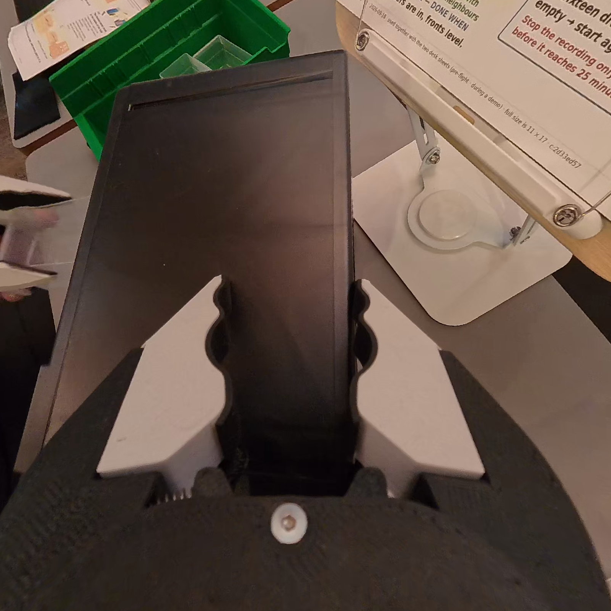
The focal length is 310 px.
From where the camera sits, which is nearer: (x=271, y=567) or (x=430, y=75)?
(x=271, y=567)

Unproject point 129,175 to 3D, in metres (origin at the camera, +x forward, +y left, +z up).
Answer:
(0.185, 0.108, 0.079)

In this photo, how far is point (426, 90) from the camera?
0.691 ft

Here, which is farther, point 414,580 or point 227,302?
point 227,302

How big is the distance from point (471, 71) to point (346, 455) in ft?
0.793

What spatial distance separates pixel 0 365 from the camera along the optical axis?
408mm

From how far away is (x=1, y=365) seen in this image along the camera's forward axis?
40.8 cm

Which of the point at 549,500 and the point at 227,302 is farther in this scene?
the point at 227,302

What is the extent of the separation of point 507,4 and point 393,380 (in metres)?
0.242

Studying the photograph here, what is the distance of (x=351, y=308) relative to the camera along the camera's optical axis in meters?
0.140

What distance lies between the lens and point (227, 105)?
0.616ft

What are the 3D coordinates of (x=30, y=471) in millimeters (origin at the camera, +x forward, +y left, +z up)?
(57, 53, -32)

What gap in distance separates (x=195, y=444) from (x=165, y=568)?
0.023 metres

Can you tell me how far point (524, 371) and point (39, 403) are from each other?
1.269 feet

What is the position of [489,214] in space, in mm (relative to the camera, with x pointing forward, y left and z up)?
(359, -207, 102)

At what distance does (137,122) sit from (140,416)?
0.205 meters

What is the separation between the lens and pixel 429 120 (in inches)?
8.72

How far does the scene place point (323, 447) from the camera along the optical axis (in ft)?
0.398

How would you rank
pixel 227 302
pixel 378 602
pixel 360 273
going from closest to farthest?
pixel 378 602, pixel 227 302, pixel 360 273

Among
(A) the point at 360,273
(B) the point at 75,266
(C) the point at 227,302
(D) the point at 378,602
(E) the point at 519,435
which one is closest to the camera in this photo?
(D) the point at 378,602

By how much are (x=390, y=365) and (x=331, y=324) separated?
5.1 centimetres

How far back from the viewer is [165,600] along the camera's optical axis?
4.0 cm

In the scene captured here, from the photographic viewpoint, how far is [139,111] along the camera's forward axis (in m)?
0.199
